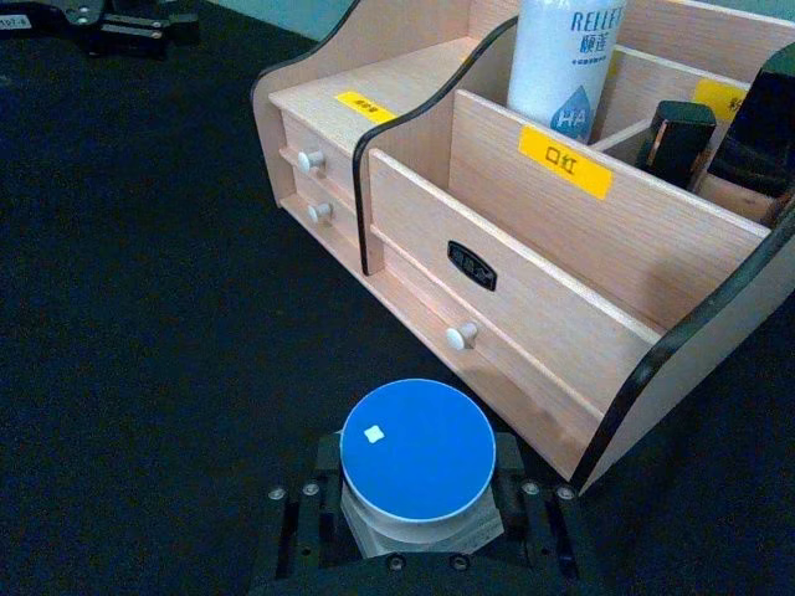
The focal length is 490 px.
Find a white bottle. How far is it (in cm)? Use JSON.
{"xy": [564, 36], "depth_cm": 20.5}
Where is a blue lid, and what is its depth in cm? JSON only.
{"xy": [417, 447], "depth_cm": 14.6}
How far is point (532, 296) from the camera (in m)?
0.189
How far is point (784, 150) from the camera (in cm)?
16.8
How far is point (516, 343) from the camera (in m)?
0.211
